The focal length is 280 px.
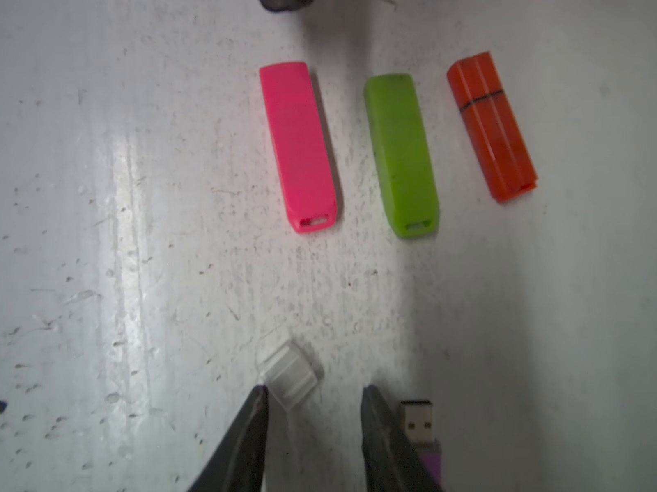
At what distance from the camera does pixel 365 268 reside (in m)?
0.107

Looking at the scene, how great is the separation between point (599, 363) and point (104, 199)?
0.203m

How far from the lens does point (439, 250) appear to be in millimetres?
113

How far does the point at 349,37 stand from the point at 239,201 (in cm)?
7.7

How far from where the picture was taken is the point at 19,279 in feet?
0.285

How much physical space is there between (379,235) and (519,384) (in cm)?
7.9

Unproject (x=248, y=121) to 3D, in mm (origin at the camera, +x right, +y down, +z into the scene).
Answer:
(-31, -44, 103)

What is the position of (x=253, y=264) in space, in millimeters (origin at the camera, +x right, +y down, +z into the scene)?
(-28, 6, 100)

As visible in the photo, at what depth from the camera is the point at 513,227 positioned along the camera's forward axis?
0.391 feet

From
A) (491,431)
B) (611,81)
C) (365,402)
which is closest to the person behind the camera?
(365,402)

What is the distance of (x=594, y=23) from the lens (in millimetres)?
133

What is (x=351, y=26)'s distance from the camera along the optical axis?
0.369 feet

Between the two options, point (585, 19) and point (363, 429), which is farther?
point (585, 19)

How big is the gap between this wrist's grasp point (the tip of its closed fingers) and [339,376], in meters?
0.012

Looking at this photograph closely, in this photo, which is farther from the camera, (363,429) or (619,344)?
(619,344)

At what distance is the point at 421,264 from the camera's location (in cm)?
11.1

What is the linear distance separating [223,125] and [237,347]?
0.250 ft

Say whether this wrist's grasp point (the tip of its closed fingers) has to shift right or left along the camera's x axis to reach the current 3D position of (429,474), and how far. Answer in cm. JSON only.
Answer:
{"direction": "right", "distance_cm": 2.6}

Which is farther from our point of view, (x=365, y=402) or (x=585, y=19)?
(x=585, y=19)

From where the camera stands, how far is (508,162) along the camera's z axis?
111 mm

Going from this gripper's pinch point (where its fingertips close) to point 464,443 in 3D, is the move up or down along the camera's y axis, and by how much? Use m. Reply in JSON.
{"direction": "down", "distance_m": 0.021}

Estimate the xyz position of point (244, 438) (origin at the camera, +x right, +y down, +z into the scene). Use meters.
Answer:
(-0.022, 0.045, 0.070)

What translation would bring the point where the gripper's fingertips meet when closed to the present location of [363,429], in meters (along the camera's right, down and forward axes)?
(0.016, 0.009, 0.002)

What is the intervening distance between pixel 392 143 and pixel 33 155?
0.126 meters

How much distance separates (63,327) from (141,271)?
0.096 ft

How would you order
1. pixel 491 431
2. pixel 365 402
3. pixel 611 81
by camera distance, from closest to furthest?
pixel 365 402, pixel 491 431, pixel 611 81

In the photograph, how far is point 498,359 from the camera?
0.114 meters
